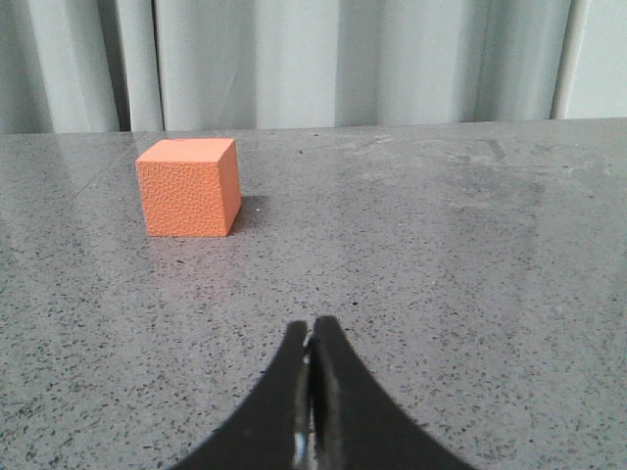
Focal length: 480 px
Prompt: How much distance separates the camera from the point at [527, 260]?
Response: 322 millimeters

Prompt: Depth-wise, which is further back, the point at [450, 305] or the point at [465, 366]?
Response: the point at [450, 305]

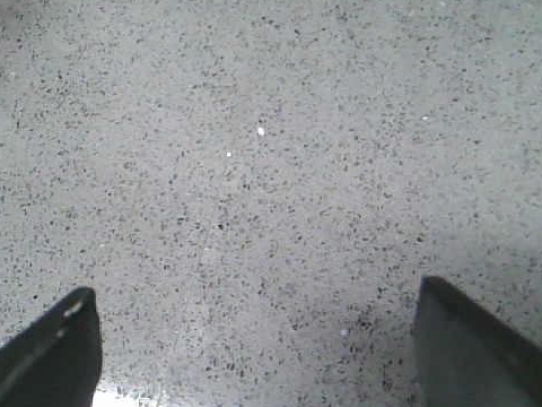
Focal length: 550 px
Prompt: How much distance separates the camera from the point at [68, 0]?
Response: 348 millimeters

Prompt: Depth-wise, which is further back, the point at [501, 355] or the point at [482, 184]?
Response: the point at [482, 184]

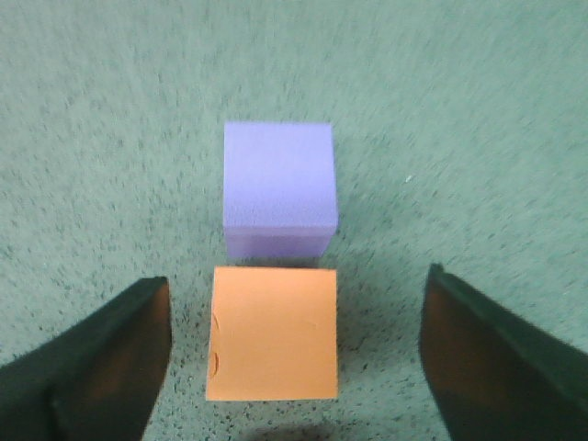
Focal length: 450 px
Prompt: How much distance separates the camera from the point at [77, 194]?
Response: 293 millimeters

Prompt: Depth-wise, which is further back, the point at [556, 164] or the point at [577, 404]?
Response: the point at [556, 164]

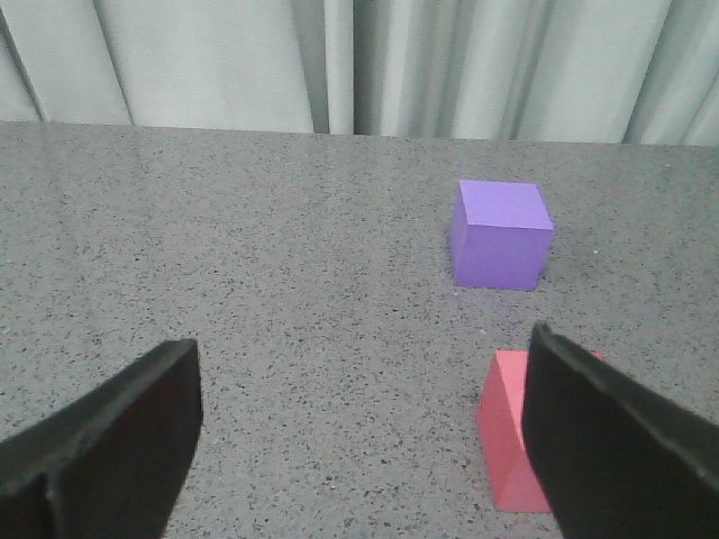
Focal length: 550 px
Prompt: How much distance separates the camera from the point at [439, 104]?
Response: 634 millimeters

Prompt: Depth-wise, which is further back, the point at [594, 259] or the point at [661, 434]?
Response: the point at [594, 259]

